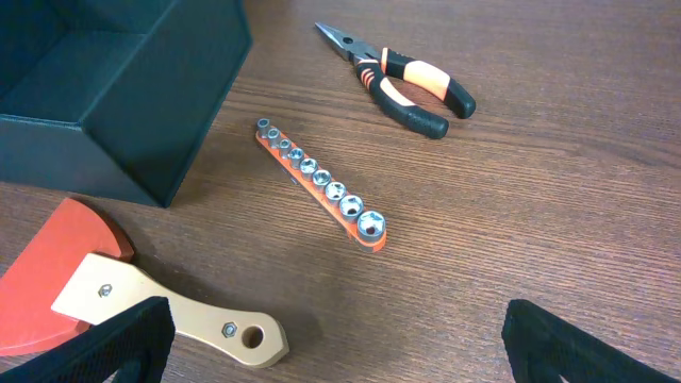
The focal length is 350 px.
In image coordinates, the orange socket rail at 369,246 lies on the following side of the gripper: right.
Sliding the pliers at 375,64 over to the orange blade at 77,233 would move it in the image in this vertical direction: down.
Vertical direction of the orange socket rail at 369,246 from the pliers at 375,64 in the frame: down
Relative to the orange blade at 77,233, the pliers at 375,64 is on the right in the image.
